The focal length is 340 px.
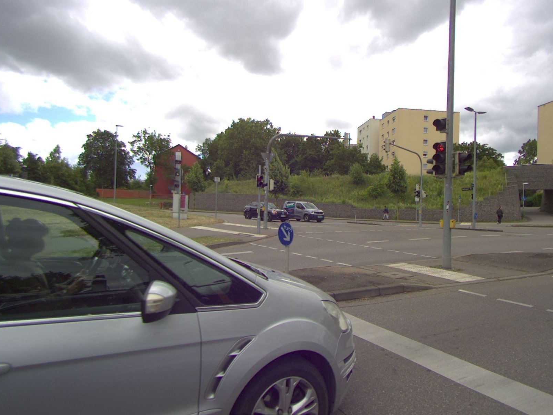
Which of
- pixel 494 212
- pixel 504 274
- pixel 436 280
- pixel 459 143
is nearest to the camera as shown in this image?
pixel 436 280

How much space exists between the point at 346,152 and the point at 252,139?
19.2m

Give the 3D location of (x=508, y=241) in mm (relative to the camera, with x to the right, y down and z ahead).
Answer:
(10320, 1436, 15194)

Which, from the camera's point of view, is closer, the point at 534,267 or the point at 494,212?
the point at 534,267

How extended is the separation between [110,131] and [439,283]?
83.6 meters

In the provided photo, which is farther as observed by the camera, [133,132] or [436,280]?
[133,132]

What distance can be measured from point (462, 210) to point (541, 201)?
16.5 metres

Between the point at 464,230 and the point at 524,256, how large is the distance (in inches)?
431

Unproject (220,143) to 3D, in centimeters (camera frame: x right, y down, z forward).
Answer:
(-1213, -1333, 7355)

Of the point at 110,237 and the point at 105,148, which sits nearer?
the point at 110,237

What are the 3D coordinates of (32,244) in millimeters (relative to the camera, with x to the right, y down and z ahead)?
(-1613, 234, 2238)

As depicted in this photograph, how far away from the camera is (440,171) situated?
28.3 ft

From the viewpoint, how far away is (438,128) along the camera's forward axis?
870 cm

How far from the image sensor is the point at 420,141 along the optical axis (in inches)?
3054

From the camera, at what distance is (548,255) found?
10.2m

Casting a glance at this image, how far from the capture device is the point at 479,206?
37.9 metres

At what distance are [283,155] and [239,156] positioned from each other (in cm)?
1205

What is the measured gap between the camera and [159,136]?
72.3 metres

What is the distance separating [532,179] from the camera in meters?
42.5

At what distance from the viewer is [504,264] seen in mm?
9091

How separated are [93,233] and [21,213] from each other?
27cm

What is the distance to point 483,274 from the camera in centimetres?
788

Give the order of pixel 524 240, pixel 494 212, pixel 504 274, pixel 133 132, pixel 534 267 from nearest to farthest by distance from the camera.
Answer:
pixel 504 274
pixel 534 267
pixel 524 240
pixel 494 212
pixel 133 132
